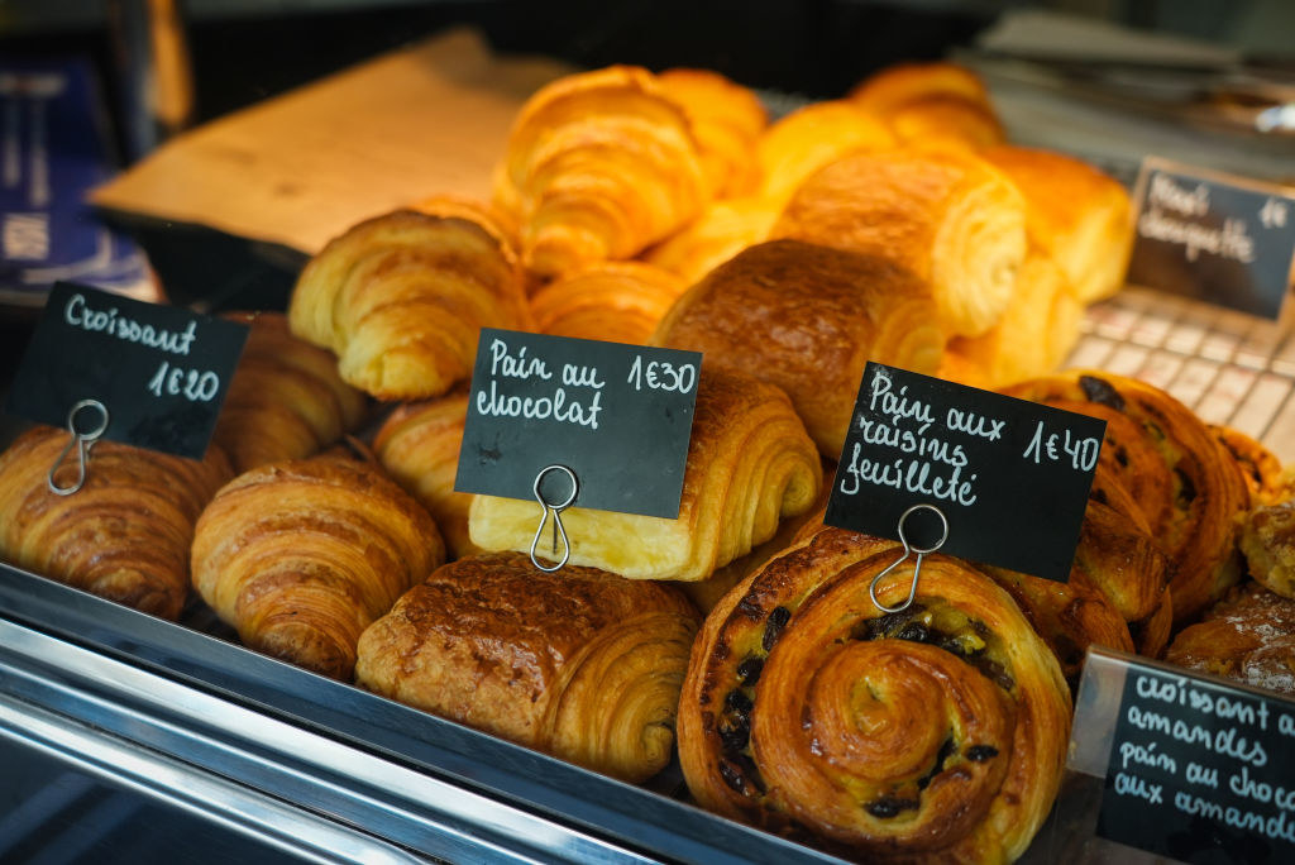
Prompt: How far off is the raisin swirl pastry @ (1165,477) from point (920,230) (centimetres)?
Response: Approx. 15.3 cm.

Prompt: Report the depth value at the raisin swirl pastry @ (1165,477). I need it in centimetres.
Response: Approx. 62.6 cm.

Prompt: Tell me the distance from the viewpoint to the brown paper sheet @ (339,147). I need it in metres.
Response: Approx. 1.024 m.

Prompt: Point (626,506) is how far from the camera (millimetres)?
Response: Approx. 575 mm.

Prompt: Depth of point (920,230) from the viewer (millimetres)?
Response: Approx. 728 mm.

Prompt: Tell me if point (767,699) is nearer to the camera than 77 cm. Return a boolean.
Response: True

